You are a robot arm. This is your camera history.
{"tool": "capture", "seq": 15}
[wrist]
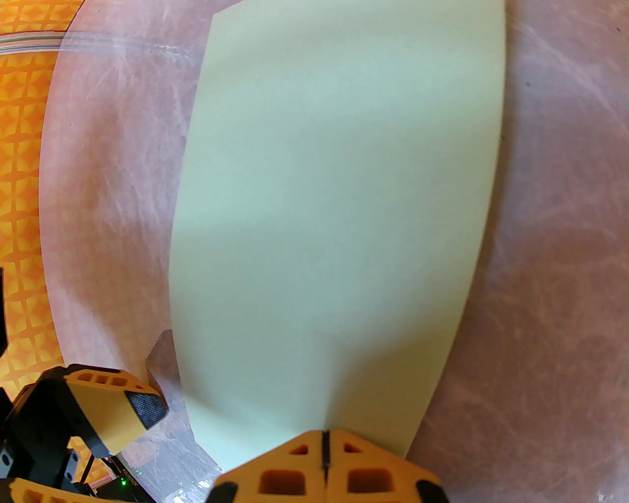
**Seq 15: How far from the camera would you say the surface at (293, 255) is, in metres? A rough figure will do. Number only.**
0.09

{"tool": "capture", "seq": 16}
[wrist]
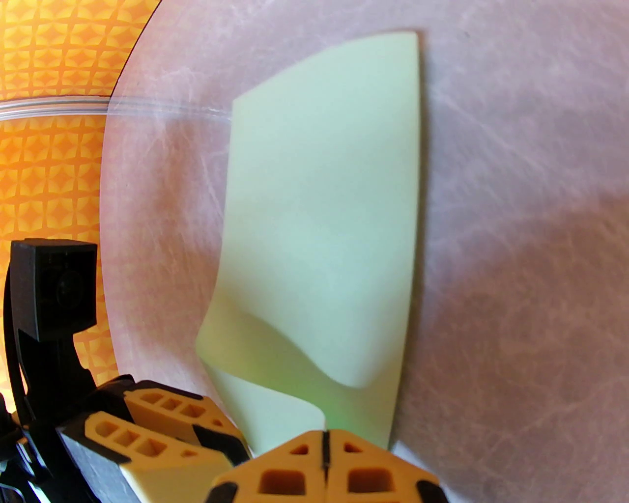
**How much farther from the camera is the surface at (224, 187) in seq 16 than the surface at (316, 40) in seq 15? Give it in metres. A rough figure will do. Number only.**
0.08

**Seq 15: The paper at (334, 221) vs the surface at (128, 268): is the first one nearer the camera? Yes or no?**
yes

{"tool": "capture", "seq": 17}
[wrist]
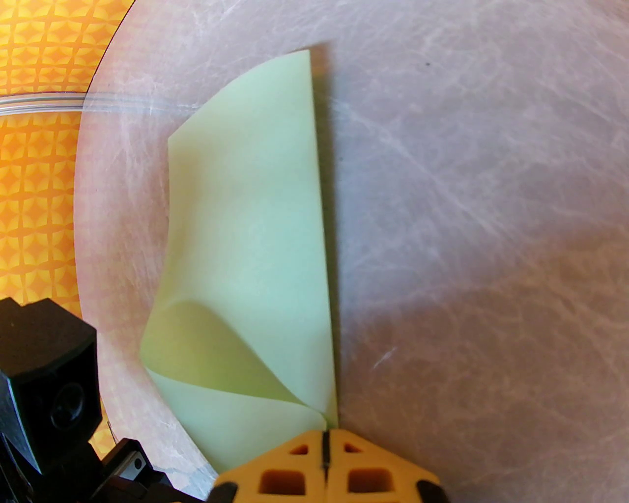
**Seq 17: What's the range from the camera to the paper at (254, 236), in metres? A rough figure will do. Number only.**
0.10

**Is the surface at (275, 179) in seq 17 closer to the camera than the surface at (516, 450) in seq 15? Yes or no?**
no

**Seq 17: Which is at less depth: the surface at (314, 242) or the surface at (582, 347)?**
surface at (582, 347)

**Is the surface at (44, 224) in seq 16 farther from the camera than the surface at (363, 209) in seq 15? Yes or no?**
yes

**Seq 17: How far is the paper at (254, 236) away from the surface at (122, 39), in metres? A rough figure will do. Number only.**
0.38

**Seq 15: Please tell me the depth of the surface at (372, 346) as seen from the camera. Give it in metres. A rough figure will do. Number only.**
0.08

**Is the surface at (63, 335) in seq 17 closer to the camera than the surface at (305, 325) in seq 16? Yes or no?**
yes

